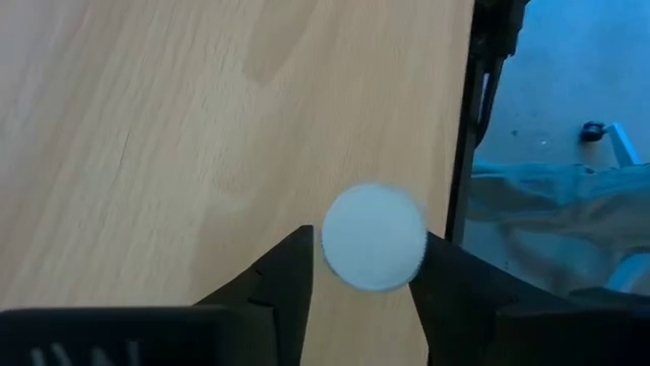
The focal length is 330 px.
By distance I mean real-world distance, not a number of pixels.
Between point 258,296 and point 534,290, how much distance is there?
0.05 metres

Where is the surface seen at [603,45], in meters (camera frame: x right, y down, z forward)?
(0.961, -0.492, 1.135)

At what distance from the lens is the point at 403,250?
0.09 metres

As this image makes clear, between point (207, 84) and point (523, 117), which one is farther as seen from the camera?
point (523, 117)

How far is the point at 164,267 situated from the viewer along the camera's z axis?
0.452 feet

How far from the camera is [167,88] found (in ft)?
0.49

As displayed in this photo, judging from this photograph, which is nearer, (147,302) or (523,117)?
(147,302)

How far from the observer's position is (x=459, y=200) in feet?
0.56

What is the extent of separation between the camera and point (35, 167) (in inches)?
5.51

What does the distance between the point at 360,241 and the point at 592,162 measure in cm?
130.0

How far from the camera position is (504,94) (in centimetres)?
107.2

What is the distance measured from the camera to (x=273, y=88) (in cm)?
15.5

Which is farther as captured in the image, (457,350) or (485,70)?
(485,70)

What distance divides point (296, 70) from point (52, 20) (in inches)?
4.55

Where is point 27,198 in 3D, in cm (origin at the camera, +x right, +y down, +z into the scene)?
(-12.7, 0.5, 13.8)

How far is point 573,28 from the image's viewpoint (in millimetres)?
1137

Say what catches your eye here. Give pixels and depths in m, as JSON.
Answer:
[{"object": "white cap", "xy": [373, 236], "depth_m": 0.085}]

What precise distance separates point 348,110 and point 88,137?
0.12 meters
